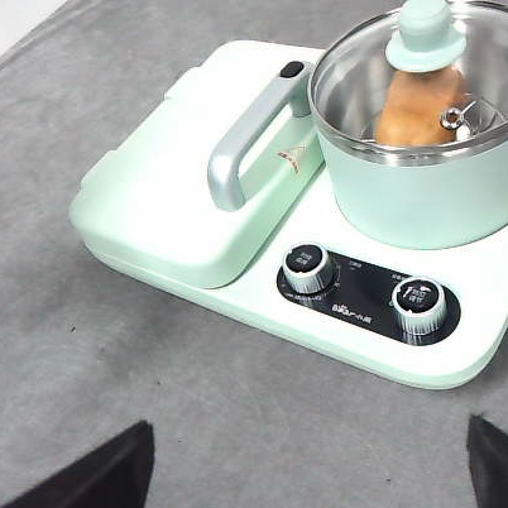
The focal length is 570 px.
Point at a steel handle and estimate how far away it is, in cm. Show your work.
Location: (249, 134)
Opposite edges: (212, 198), (310, 62)
Apparent size = √((310 - 212)² + (198 - 62)²) = 168 px
Actual size ≈ 13.2 cm
Distance from the camera = focal length · actual size / apparent size = 570 · 13.2 / 168 = 44.8 cm
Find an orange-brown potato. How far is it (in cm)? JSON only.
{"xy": [416, 108], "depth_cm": 36.4}
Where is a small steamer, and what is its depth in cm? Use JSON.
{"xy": [440, 191], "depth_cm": 35.5}
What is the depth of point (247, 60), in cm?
53.6
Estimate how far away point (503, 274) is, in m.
0.38
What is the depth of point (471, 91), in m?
0.39
